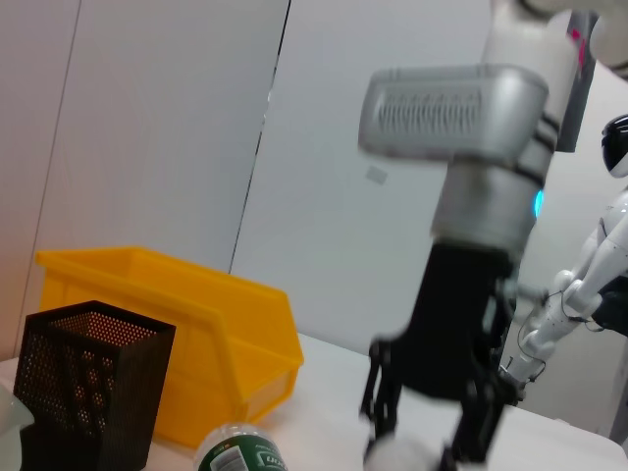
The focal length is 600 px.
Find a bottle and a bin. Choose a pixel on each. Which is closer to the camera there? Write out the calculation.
Bottle: pixel (236, 446), depth: about 38.9 cm
Bin: pixel (240, 348), depth: about 59.3 cm
Depths: 38.9 < 59.3
Answer: bottle
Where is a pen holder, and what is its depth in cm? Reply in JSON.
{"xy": [92, 365], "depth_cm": 37.7}
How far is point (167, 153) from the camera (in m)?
0.738
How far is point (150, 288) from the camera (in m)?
0.481
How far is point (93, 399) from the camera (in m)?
0.379
